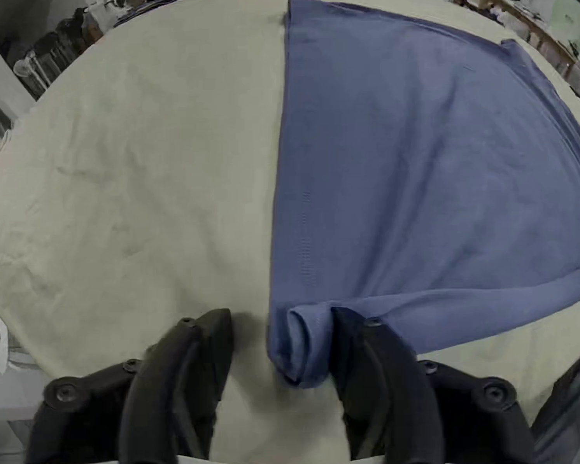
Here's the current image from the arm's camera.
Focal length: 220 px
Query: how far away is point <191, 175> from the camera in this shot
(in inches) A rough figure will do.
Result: About 6 inches.
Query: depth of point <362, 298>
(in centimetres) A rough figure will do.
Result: About 16 centimetres.
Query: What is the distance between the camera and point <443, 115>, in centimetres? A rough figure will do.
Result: About 18 centimetres.
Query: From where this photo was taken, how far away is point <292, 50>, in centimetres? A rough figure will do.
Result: About 19 centimetres.
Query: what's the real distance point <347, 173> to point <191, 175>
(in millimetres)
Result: About 120 millimetres.
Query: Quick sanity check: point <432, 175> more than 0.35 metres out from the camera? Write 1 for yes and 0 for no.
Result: 0
